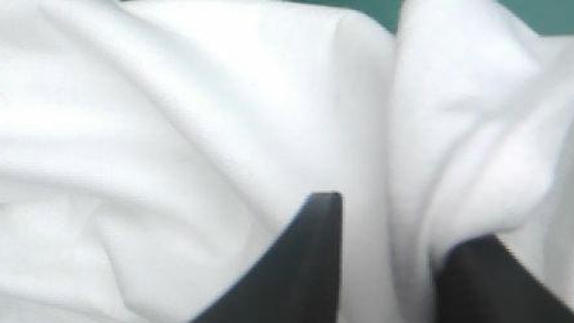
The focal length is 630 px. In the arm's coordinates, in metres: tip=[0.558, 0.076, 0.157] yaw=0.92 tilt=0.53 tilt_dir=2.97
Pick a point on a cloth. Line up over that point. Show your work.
Cloth: at (155, 134)
Spot straight below the gripper: (443, 204)
Offset right in the picture ≈ -0.085 m
Offset up in the picture ≈ 0.019 m
Picture right, in the arm's axes = (cos(yaw), sin(yaw)) = (cos(0.92), sin(0.92)) = (0.606, 0.796)
Picture up, in the arm's axes = (-sin(yaw), cos(yaw)) = (-0.796, 0.606)
Move = offset right × picture right + offset up × picture up = -0.085 × (0.606, 0.796) + 0.019 × (-0.796, 0.606) = (-0.067, -0.056) m
Target = tip + move = (0.558, 0.076) + (-0.067, -0.056) = (0.491, 0.020) m
Length of the move = √((-0.067)² + (-0.056)²) = 0.087 m
Already lined up (within 0.02 m)? 0.087 ≥ 0.02, so no
